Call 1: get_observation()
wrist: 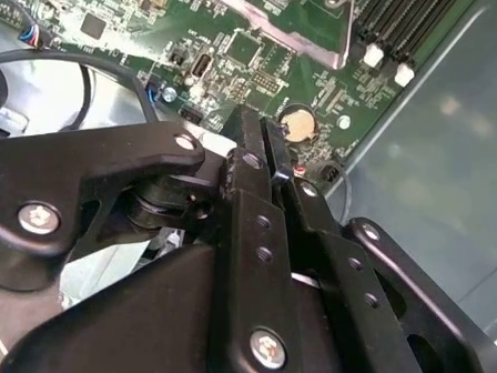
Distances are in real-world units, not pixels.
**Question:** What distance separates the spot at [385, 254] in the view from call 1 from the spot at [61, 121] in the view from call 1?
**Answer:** 21.8cm

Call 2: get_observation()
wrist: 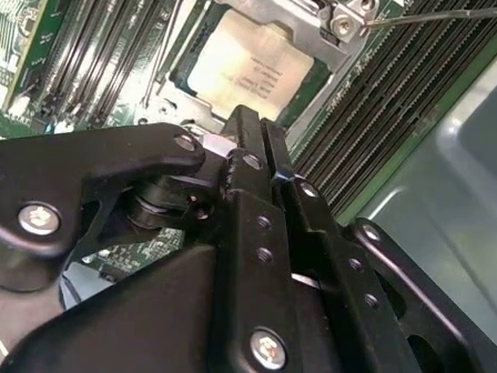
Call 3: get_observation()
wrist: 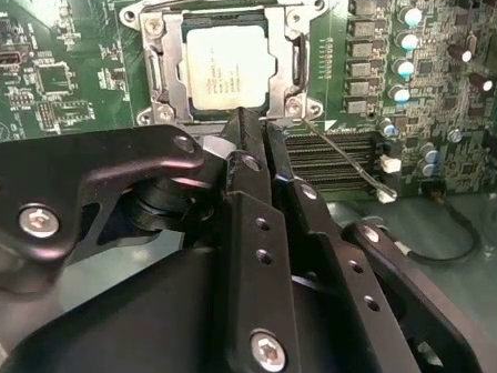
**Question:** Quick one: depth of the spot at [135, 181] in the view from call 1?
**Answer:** 10.5cm

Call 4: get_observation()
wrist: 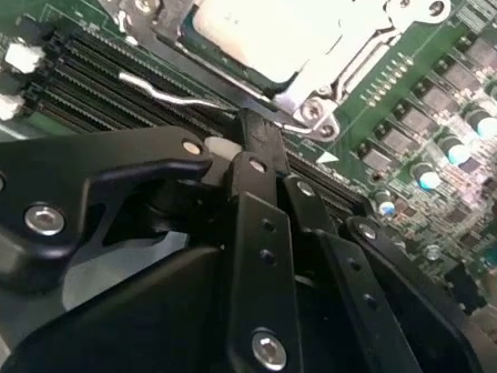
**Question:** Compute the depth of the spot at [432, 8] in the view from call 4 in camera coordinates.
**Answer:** 14.9cm

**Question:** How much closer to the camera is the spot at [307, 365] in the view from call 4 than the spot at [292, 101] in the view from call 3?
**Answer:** 16.3cm

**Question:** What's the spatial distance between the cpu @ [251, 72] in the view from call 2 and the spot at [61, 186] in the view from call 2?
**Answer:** 12.4cm

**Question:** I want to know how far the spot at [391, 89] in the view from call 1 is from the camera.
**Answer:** 25.0cm

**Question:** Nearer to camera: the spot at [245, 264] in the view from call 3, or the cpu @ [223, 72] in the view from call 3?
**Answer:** the spot at [245, 264] in the view from call 3

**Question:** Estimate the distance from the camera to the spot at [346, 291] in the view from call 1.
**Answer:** 8.7cm

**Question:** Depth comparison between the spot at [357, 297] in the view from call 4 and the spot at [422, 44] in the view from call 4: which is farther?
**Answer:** the spot at [422, 44] in the view from call 4

